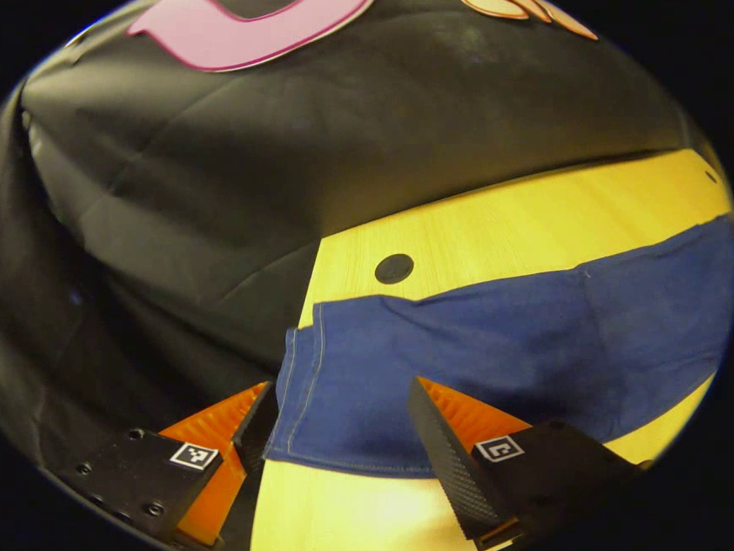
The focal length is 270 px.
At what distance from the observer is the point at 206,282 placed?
1.486 feet

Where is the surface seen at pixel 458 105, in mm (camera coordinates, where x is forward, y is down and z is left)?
(265, -244, -125)

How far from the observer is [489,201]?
39.1 cm

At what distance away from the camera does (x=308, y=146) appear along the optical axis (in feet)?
1.011

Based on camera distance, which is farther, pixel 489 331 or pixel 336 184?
pixel 336 184

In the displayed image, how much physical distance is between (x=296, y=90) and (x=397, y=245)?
0.288m

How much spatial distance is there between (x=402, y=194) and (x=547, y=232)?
22.8 centimetres

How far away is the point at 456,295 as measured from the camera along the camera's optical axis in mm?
285

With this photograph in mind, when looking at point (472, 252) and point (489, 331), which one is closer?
point (489, 331)

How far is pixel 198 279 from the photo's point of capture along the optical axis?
1.457ft

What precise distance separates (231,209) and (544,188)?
0.506 meters

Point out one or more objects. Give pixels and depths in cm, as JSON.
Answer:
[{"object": "cuffs", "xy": [305, 389], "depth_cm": 28.5}]

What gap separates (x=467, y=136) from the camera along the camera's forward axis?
31.0cm

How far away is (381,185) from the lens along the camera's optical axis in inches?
14.97

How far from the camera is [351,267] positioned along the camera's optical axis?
1.352 ft

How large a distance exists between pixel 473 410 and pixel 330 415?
195 mm

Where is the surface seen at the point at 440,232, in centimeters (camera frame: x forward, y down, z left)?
(39.1, -7.3, -11.1)
